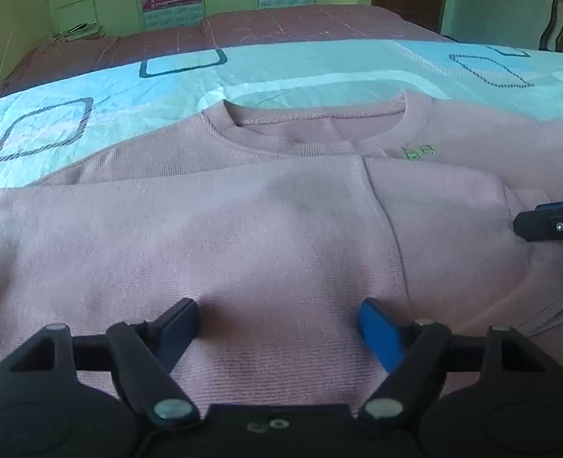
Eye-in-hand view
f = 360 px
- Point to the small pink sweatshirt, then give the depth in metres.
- [241, 232], 0.19 metres
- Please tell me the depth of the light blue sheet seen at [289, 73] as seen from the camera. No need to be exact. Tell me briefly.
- The light blue sheet seen at [289, 73] sits about 0.36 metres away.
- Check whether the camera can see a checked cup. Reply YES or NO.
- NO.
